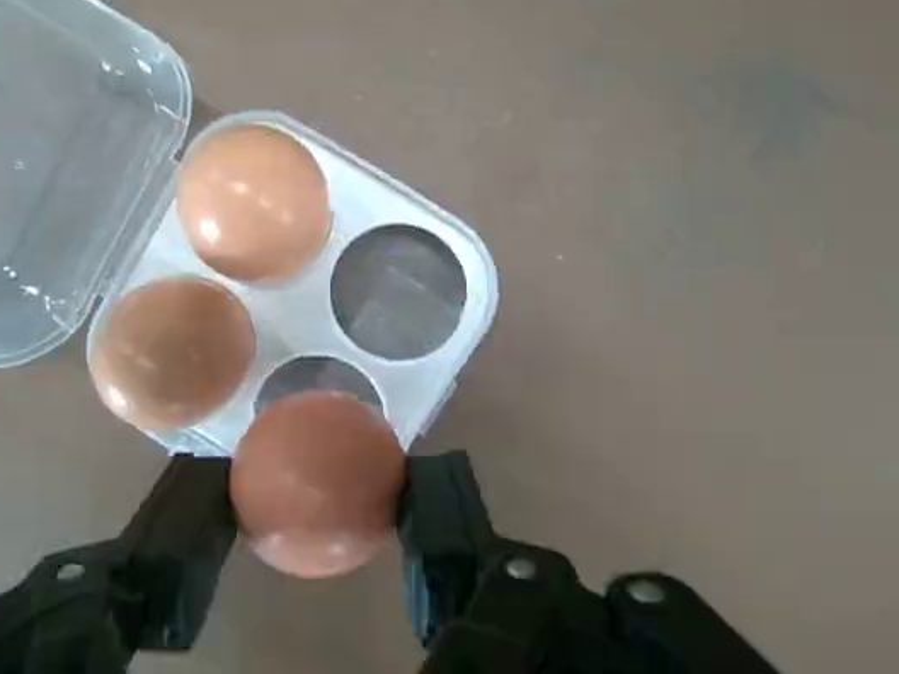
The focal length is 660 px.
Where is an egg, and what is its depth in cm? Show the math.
Pixel: (315, 482)
Edges: (317, 390), (317, 577)
Size in the image = 577 - 390 = 187 px
Real size ≈ 3.5 cm
Distance from the camera = focal length * real size / size in the image = 660 * 3.5 / 187 = 12.4 cm
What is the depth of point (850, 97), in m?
0.214
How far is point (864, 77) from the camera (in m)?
0.214
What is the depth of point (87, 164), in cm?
19.4
